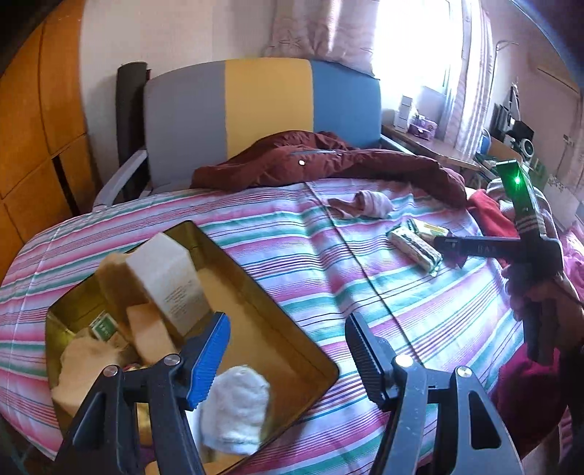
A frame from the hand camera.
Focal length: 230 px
Operator: What depth does the camera see the surface at (362, 74) at?
Robot: ~773mm
Operator: What's the depth to the surface at (199, 267)?
Robot: ~296mm
Operator: What's the depth of the surface at (407, 209) in this frame?
Robot: ~425mm
Operator: Please compare the surface at (432, 108) and the surface at (328, 359) and say which is nearer to the camera.
Robot: the surface at (328, 359)
Operator: How far from the camera would you say the surface at (142, 144) is?
Robot: ~790mm
Operator: Between the surface at (328, 359) and the surface at (362, 74), what's the distance?
Robot: ~1178mm
Operator: What's the distance from my viewpoint to the surface at (424, 108)?
Robot: ~1123mm
